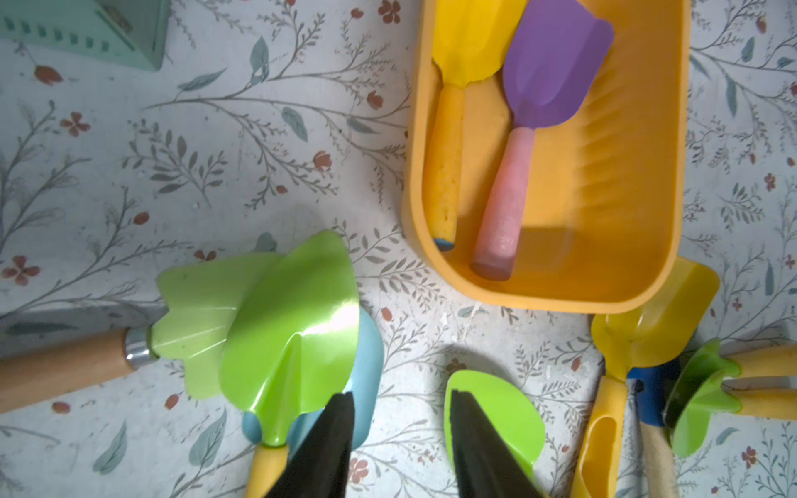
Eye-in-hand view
Question: State the gripper-frame displacement from the fingertips to the yellow handle at (599, 459). Answer in millimetres.
Answer: right 147 mm, then down 130 mm, then forward 53 mm

Question: is the pink handle at (491, 265) more right than the gripper fingers
Answer: yes

Question: Gripper-to-purple shovel at (560, 45) alignment offset, please. Answer in millimetres.
Answer: right 119 mm, then up 120 mm

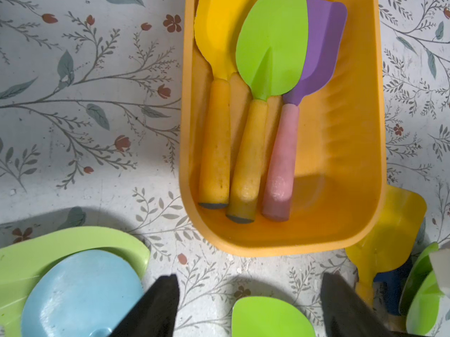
Question: State the gripper-frame displacement from the fingertips to the purple shovel at (326, 12). Answer in millimetres.
Answer: right 79 mm, then up 97 mm, then forward 202 mm

